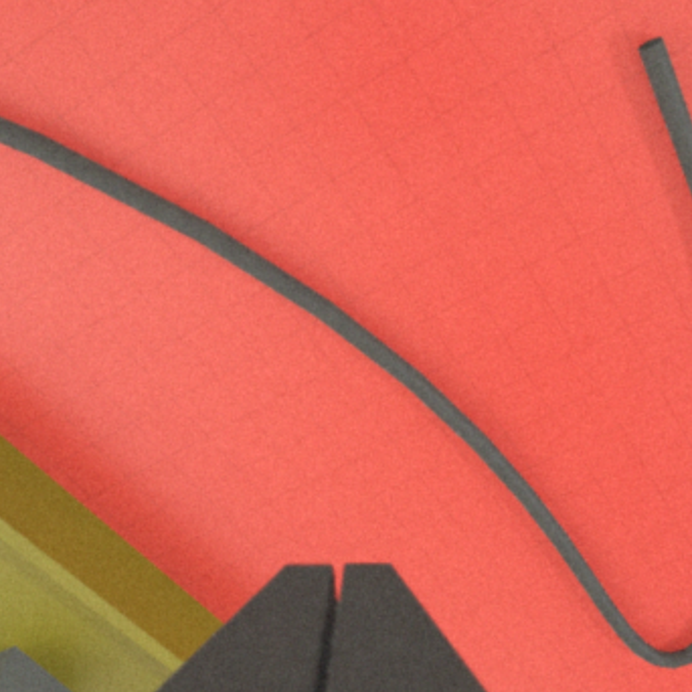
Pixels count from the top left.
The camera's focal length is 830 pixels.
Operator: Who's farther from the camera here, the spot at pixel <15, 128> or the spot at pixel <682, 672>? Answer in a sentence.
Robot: Between the spot at pixel <15, 128> and the spot at pixel <682, 672>, the greater distance from the camera belongs to the spot at pixel <682, 672>.
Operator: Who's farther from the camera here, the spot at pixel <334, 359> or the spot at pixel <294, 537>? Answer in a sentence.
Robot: Between the spot at pixel <334, 359> and the spot at pixel <294, 537>, the greater distance from the camera belongs to the spot at pixel <294, 537>.
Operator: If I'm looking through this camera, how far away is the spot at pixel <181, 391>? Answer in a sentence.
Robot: From the lens, the spot at pixel <181, 391> is about 22.2 cm away.
